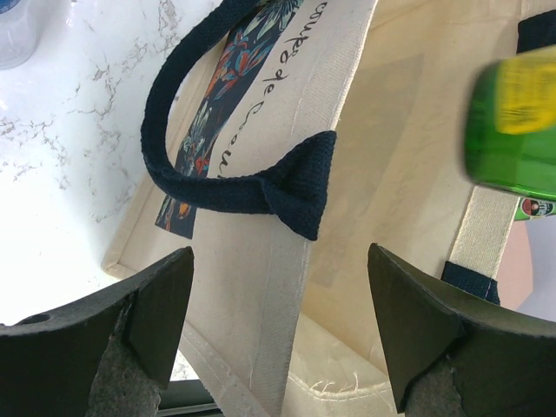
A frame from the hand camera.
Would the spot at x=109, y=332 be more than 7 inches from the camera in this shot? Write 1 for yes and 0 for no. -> 0
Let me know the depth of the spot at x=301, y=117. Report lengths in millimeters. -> Close to 126 millimeters.
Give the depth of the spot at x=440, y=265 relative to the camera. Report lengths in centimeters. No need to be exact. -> The camera is 21 centimeters from the spot at x=440, y=265.
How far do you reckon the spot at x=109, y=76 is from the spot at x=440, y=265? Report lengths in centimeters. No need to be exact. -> About 31 centimeters apart.
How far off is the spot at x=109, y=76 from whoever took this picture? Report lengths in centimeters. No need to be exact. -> About 30 centimeters.
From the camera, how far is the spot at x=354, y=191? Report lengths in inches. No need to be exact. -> About 12 inches.
